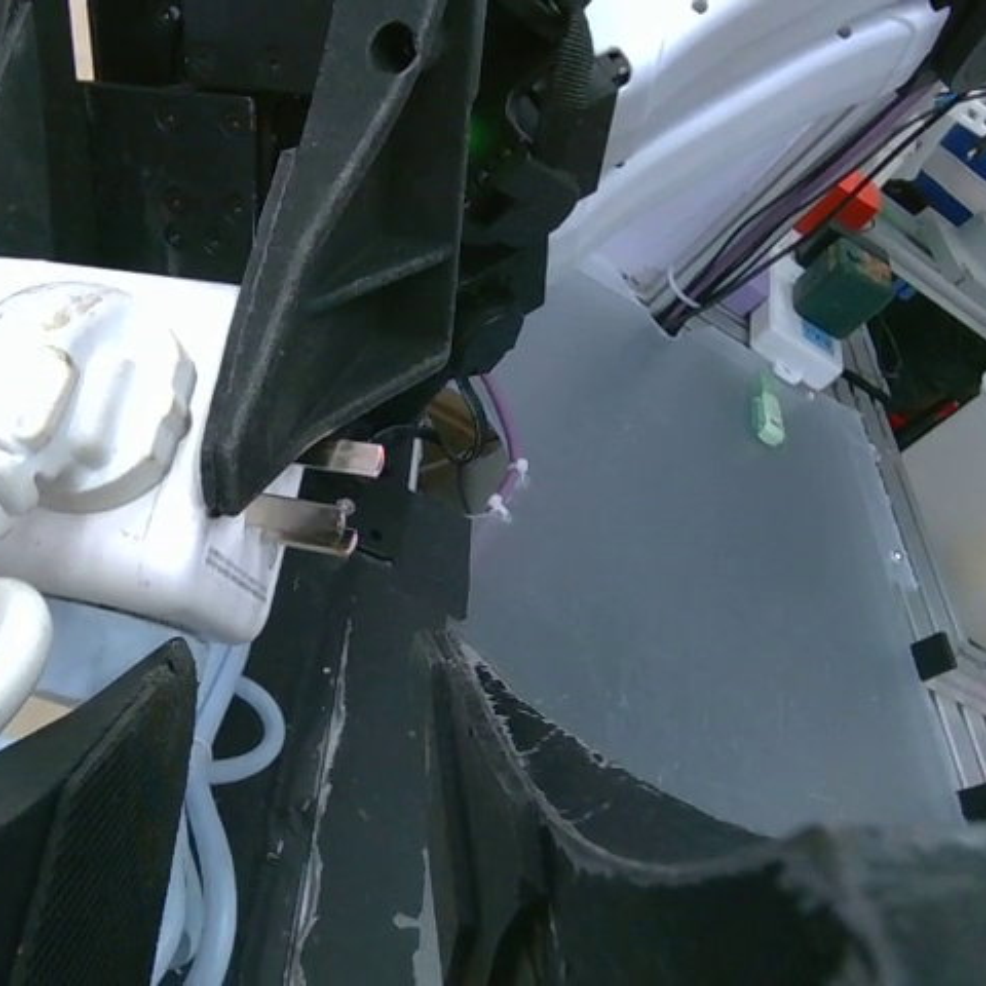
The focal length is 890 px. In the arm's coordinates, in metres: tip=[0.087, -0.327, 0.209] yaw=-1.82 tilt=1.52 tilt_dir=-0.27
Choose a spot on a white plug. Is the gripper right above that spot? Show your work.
White plug: at (122, 545)
Going straight down, the gripper lands at: (62, 909)
Gap right in the image ≈ -0.036 m, after correcting for the viewing angle (in raw pixels, the point is right of the landing spot)
Gap up in the image ≈ 0.001 m
Image right, in the arm's axes = (cos(yaw), sin(yaw)) = (cos(-1.82), sin(-1.82)) = (-0.247, -0.969)
Image up, in the arm's axes = (-sin(yaw), cos(yaw)) = (0.969, -0.247)
Move = gap right × image right + gap up × image up = -0.036 × (-0.247, -0.969) + 0.001 × (0.969, -0.247) = (0.010, 0.035) m
Target = tip + move = (0.087, -0.327) + (0.010, 0.035) = (0.097, -0.292) m
Distance to move = √(0.010² + 0.035²) = 0.036 m
Lined up (within 0.02 m)? 0.036 ≥ 0.02, so no
